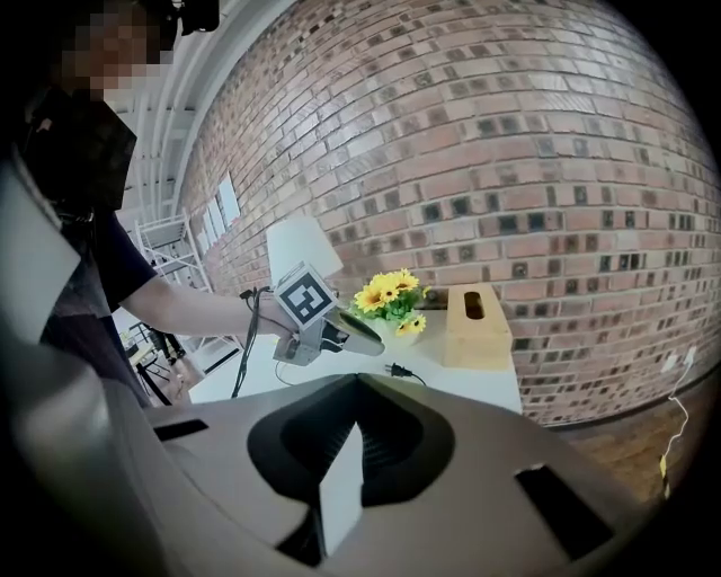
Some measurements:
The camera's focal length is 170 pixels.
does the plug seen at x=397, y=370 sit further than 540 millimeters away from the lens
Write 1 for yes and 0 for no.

0

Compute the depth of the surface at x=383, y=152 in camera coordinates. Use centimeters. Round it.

40 centimeters.

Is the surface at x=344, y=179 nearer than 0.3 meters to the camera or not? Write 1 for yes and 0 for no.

0

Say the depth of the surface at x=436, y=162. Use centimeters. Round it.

35 centimeters.

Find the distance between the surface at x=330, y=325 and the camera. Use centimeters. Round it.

24 centimeters.

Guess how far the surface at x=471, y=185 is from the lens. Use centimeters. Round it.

33 centimeters.

